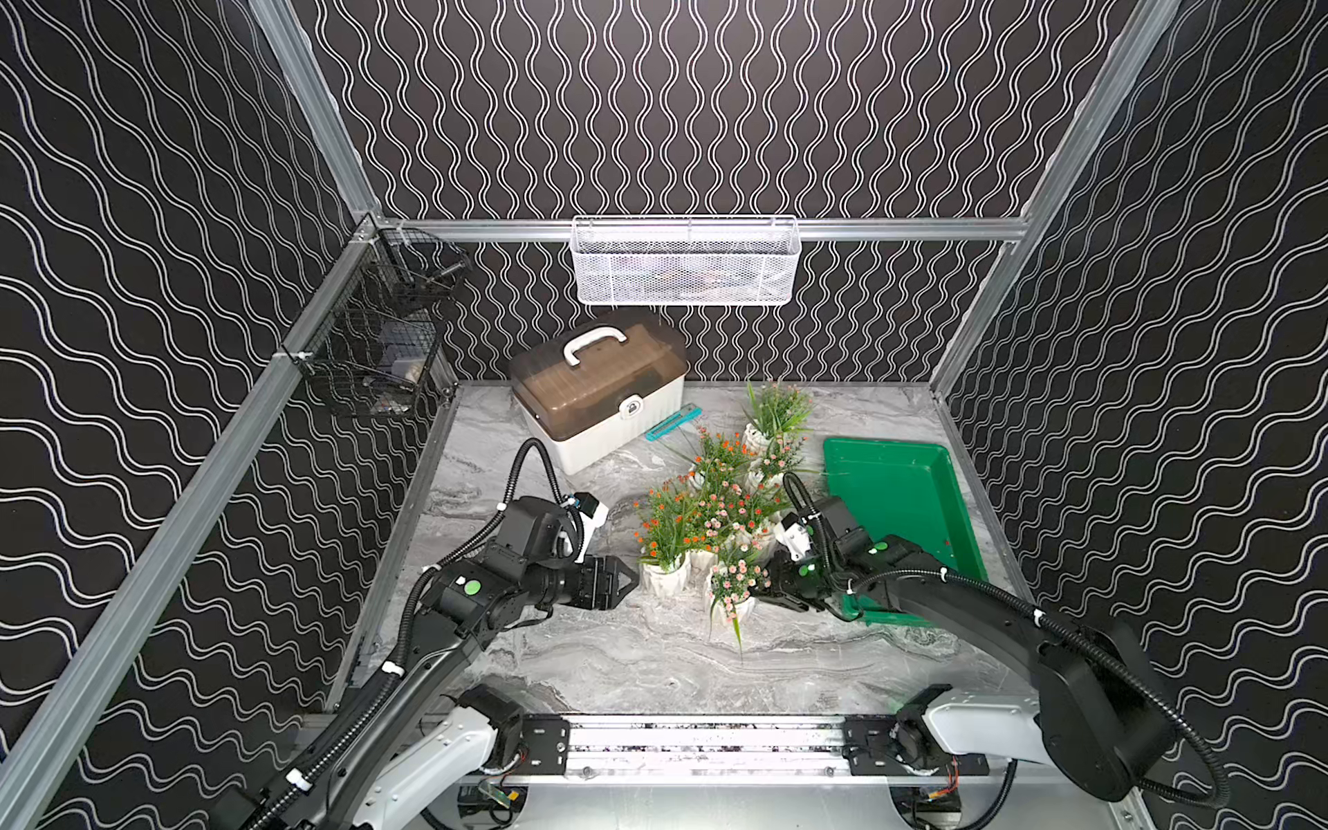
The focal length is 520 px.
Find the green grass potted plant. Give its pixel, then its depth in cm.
(779, 407), 102.0 cm
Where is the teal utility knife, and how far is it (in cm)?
(688, 413), 114.7 cm
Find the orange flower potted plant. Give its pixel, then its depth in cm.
(667, 537), 80.5 cm
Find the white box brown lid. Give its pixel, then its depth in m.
(581, 393), 0.922 m
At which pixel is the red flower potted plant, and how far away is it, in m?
(723, 456), 0.915 m
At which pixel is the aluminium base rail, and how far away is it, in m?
(532, 747), 0.749 m
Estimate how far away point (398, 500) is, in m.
1.049
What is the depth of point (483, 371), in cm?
124.6
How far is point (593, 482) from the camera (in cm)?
105.5
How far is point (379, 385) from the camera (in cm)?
82.7
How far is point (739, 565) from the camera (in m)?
0.763
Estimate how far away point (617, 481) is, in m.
1.059
